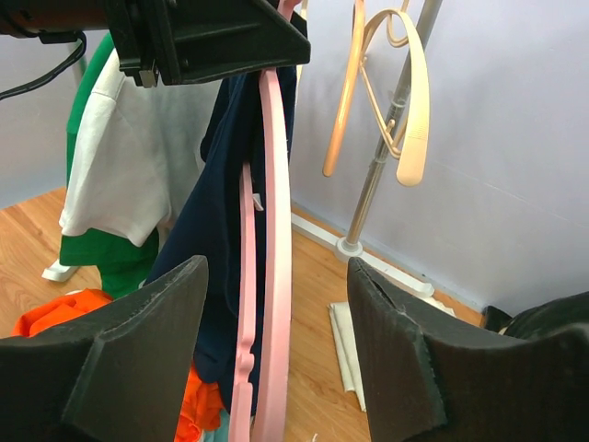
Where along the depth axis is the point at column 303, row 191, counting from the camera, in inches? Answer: 35.0 inches
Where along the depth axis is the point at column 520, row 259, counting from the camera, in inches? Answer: 25.7 inches
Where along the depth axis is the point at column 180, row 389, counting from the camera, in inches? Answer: 4.5 inches
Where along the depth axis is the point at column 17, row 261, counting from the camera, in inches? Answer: 24.5 inches
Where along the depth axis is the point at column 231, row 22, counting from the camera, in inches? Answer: 7.2 inches
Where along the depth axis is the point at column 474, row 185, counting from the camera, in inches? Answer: 25.4 inches
